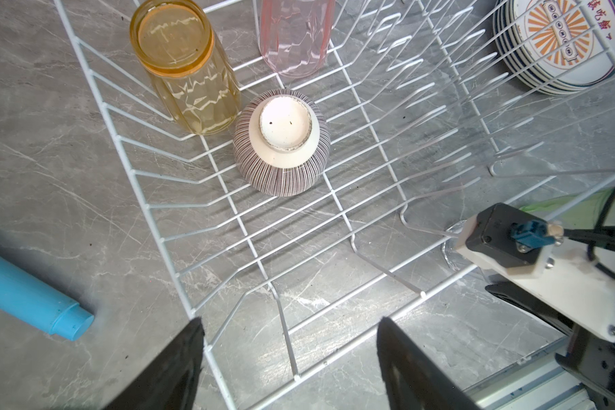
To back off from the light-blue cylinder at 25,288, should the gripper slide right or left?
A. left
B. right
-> B
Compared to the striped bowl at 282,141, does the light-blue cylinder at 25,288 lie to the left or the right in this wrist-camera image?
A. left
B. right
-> A
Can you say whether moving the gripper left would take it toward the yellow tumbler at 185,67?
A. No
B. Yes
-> B
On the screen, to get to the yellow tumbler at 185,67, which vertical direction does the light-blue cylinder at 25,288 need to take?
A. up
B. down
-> A
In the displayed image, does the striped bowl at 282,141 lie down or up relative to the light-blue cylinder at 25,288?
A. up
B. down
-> A
